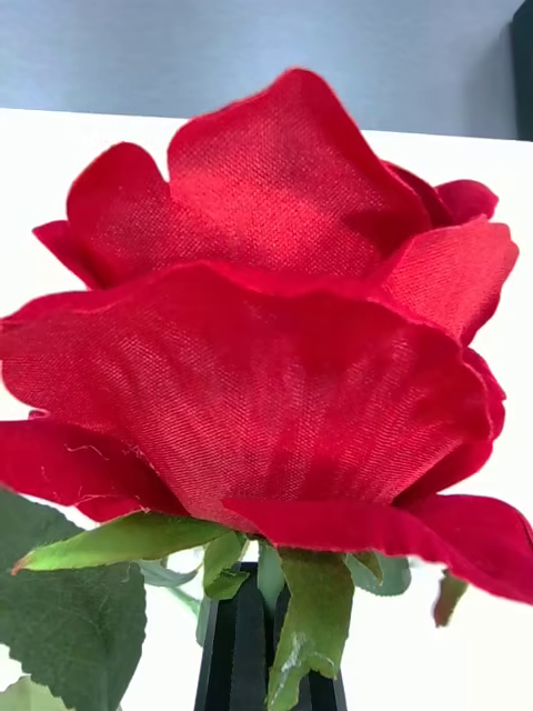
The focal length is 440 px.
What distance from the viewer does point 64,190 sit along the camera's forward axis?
0.286m

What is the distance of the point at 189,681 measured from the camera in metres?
0.244

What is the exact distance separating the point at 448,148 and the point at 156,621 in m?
0.406

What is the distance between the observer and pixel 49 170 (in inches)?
11.29

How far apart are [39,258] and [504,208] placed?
14.17 inches

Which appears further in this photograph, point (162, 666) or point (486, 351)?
point (486, 351)

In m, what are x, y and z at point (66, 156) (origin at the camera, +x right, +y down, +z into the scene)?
(-0.131, -0.135, 0.291)

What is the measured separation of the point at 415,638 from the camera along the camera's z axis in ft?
0.899

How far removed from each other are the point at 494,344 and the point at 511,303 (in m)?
0.040

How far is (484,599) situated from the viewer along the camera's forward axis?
29.4 centimetres

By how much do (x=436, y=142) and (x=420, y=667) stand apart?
0.386 m

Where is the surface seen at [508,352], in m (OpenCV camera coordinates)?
(0.192, -0.003, 0.337)

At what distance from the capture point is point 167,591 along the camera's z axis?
24.3 cm

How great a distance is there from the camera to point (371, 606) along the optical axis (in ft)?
0.897

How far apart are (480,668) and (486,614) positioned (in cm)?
3.3

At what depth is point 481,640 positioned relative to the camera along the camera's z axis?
28.8 centimetres

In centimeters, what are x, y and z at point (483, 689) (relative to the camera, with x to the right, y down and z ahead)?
(14.5, 21.7, 28.2)

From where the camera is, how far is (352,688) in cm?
26.2
